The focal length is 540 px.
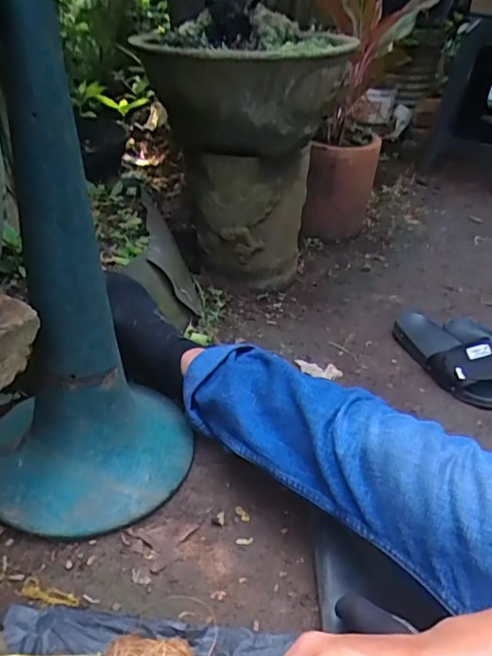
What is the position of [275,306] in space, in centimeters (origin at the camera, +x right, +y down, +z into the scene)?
(5.8, -4.1, 107.8)

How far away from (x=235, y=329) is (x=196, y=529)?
44.2 centimetres

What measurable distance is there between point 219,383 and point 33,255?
0.264 metres

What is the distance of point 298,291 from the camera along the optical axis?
1168 mm

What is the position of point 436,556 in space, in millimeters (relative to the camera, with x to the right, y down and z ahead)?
(166, 199, 447)

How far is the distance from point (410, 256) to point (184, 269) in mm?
627

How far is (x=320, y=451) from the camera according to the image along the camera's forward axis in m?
0.557

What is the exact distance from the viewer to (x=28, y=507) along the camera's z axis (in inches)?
24.82

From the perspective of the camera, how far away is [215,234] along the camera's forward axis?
3.446 ft

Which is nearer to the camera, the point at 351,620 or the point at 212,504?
the point at 351,620

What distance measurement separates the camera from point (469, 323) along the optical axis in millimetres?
1079

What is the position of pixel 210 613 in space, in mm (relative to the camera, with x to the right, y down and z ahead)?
(-39, 307, 551)

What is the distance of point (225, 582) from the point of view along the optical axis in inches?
23.19

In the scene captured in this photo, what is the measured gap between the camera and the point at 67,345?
0.596m

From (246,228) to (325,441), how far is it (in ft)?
1.856

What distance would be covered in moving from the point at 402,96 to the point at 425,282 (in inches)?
27.75

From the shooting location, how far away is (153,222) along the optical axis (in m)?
1.044

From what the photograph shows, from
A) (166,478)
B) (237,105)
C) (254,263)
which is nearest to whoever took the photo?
(166,478)

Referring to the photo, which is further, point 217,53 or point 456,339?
point 456,339

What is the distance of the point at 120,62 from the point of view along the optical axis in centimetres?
171.2

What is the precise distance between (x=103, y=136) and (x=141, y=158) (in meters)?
0.273

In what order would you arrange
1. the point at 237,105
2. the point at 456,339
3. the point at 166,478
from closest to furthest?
the point at 166,478 < the point at 237,105 < the point at 456,339

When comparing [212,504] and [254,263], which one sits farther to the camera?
[254,263]
